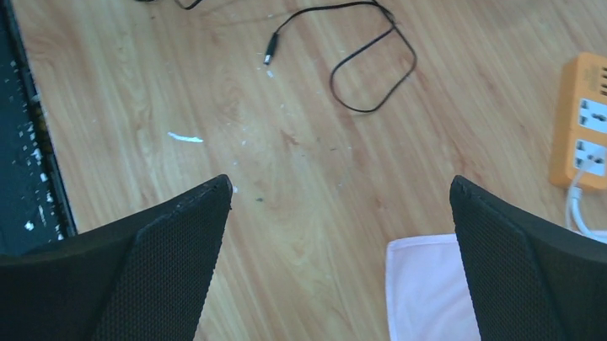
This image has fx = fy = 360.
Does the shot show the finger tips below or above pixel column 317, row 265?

Above.

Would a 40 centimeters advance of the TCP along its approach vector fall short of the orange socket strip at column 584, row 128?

No.

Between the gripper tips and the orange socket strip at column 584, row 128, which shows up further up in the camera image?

The orange socket strip at column 584, row 128.

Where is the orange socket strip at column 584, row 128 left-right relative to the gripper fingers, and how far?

25.5 centimeters to the right.

